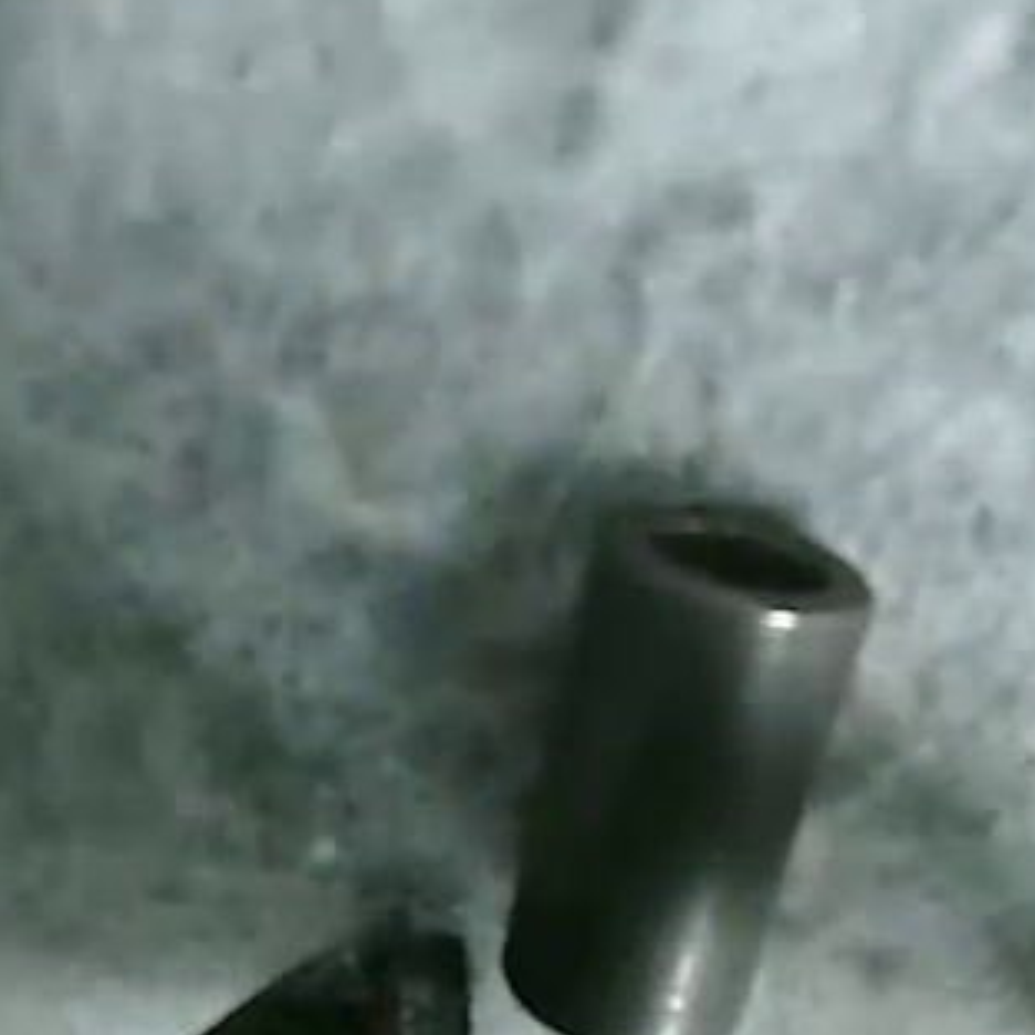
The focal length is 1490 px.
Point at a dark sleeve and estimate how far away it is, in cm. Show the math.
Location: (681, 767)
Opposite edges: (548, 738), (802, 817)
Apparent size = √((802 - 548)² + (817 - 738)²) = 266 px
Physical size ≈ 1.9 cm
Depth = focal length · physical size / apparent size = 1490 · 1.9 / 266 = 10.6 cm
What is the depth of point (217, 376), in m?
0.110
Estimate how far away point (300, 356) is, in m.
0.109
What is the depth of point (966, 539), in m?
0.113
